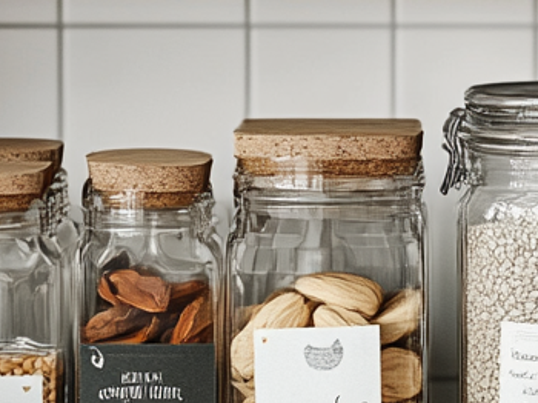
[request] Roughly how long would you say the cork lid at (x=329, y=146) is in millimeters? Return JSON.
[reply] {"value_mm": 79}
